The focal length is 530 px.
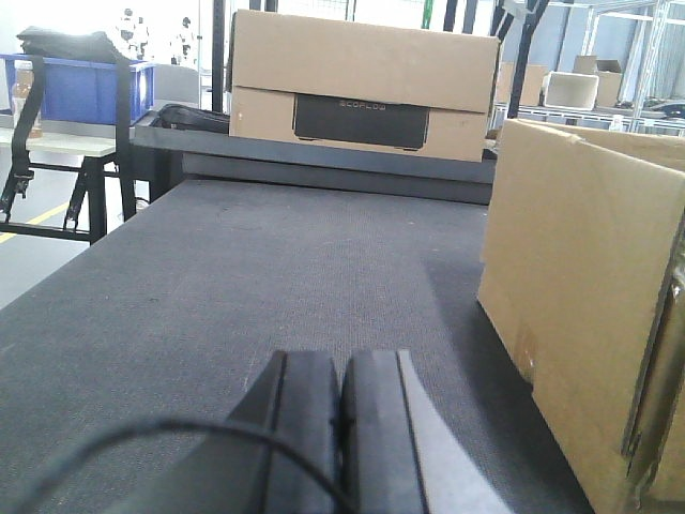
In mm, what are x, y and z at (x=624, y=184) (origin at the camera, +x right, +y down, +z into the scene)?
(160, -28, 286)

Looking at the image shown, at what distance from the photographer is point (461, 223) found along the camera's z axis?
0.847m

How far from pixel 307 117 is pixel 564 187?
0.652m

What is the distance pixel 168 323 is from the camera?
463mm

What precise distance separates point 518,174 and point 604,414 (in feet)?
0.734

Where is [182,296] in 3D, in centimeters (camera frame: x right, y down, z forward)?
(-14.3, 5.8, 51.7)

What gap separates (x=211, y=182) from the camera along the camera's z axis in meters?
0.948

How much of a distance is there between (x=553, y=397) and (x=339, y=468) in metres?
0.336

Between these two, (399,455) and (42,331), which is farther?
(42,331)

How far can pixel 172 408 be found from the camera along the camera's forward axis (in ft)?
1.169

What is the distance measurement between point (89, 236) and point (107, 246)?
2.492 feet

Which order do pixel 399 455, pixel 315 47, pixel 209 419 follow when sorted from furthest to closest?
pixel 315 47, pixel 209 419, pixel 399 455

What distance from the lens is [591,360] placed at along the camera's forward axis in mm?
313

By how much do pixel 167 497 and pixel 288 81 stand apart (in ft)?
3.022

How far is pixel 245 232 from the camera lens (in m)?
0.712

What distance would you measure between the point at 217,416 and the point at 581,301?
0.246m

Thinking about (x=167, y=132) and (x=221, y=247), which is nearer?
(x=221, y=247)

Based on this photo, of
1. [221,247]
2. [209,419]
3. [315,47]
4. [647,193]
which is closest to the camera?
[647,193]

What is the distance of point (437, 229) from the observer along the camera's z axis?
80.5 centimetres

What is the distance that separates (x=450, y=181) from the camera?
3.236ft

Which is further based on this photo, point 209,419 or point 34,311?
point 34,311

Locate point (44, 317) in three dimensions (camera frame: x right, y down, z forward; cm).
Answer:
(-24.4, 7.0, 45.8)

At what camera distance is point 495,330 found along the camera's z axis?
1.677ft
